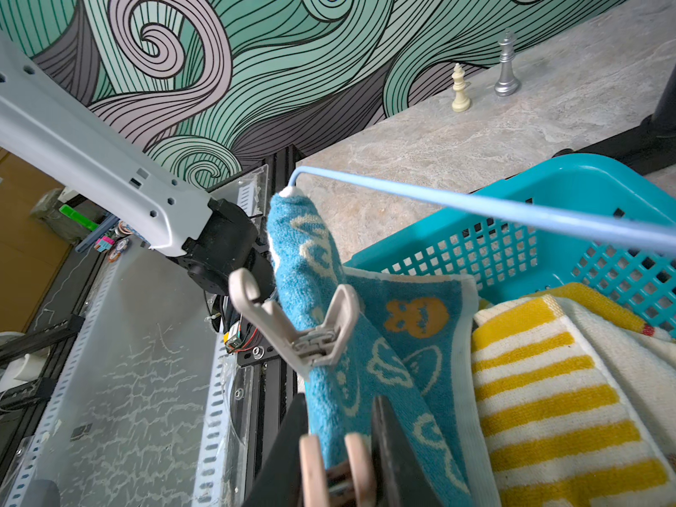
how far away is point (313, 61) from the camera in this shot 48cm
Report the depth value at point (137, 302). 55cm
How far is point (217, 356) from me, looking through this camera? 40cm
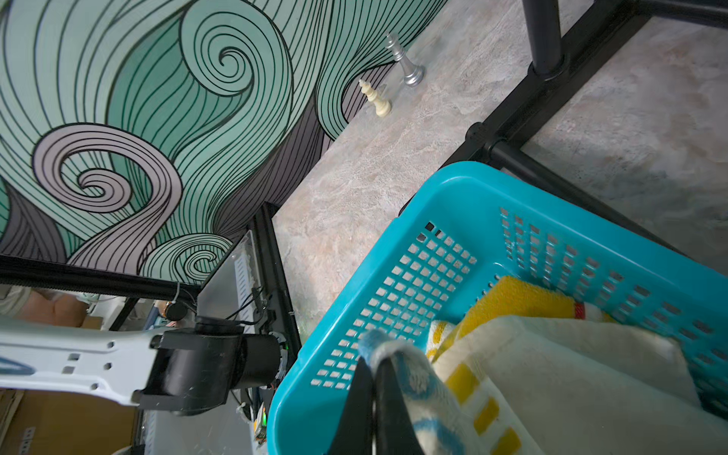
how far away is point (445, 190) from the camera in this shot 19cm
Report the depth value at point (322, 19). 41cm
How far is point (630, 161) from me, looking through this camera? 21cm
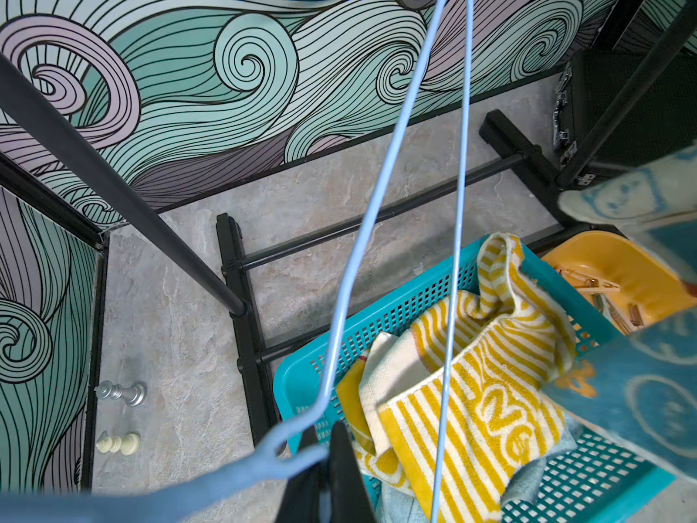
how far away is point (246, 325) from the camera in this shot 43cm
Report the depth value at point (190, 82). 48cm
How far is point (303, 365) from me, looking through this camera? 35cm
